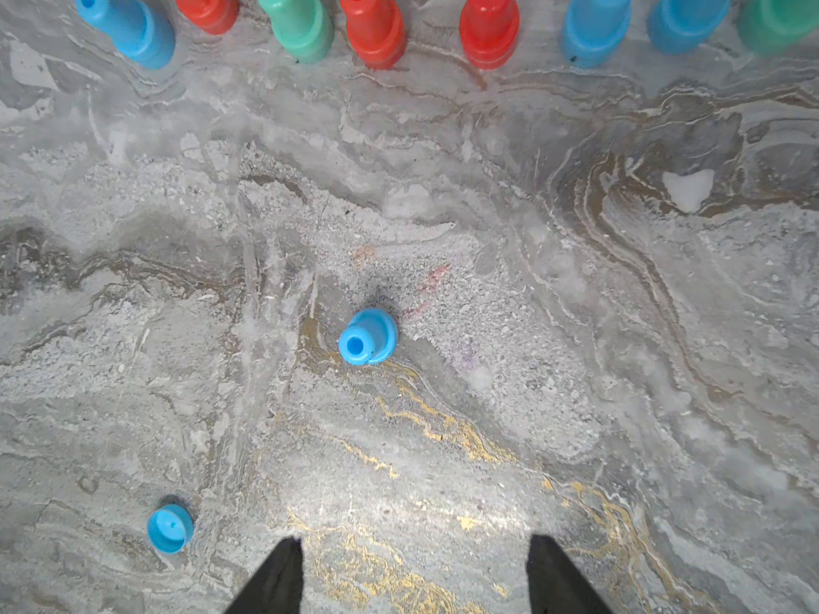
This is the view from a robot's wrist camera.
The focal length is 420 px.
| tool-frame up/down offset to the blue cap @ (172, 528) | 5.1 inches down. |
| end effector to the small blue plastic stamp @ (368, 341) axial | 4.0 inches. |
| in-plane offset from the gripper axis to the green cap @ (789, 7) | 5.5 inches to the right; 4.6 inches up. |
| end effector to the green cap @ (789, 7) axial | 5.2 inches. |
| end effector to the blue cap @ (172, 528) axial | 4.5 inches. |
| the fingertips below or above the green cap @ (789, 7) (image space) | Below. |
